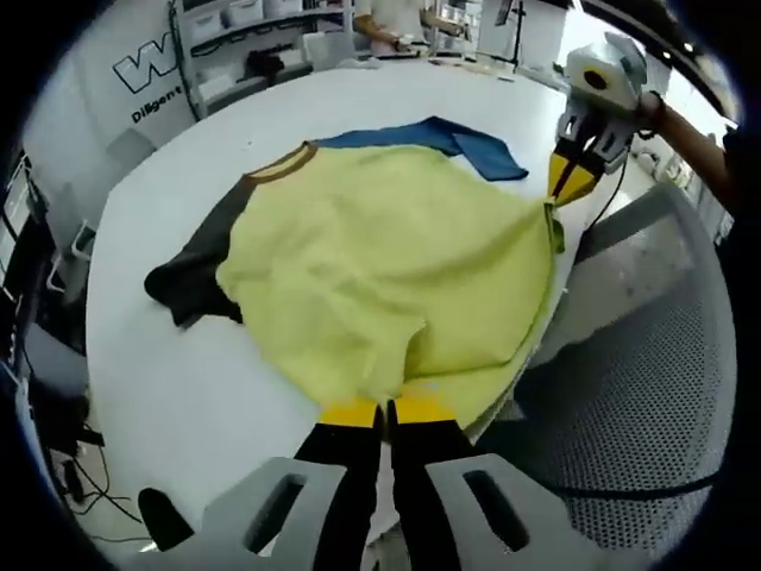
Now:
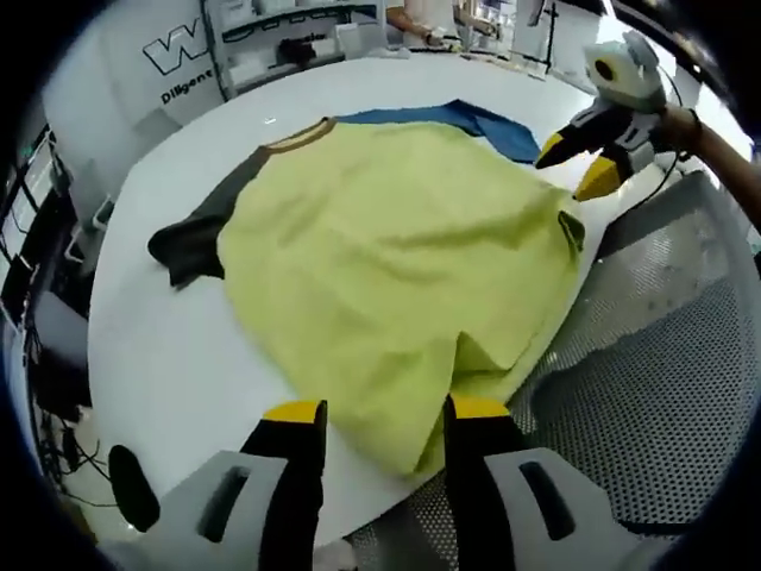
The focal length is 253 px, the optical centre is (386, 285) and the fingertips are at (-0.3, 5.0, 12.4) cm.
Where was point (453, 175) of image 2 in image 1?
[439, 202]
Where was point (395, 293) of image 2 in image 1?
[397, 323]
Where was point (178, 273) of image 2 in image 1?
[182, 312]
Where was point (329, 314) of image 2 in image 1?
[339, 344]
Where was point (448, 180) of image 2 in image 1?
[435, 208]
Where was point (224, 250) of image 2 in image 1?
[224, 287]
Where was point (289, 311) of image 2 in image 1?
[302, 344]
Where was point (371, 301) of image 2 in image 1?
[377, 331]
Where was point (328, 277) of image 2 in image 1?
[333, 310]
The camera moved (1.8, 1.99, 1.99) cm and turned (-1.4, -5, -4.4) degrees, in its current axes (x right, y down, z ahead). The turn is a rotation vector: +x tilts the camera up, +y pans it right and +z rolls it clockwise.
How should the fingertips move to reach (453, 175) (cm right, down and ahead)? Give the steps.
In image 1: (439, 202)
Lens distortion: too large to triangulate
Depth ≈ 25.3 cm
Right of the camera ≈ 7.4 cm
Down from the camera ≈ -12.1 cm
Offset = (right, down, depth) − fingertips = (7.4, -12.1, 25.3) − (-0.3, 5.0, 12.4) = (7.7, -17.1, 12.9) cm
Between the fingers? no
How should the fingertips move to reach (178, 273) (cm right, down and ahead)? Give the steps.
In image 1: (182, 312)
Lens distortion: too large to triangulate
Depth ≈ 19.6 cm
Right of the camera ≈ -21.5 cm
Down from the camera ≈ -1.3 cm
Offset = (right, down, depth) − fingertips = (-21.5, -1.3, 19.6) − (-0.3, 5.0, 12.4) = (-21.2, -6.3, 7.2) cm
Between the fingers? no
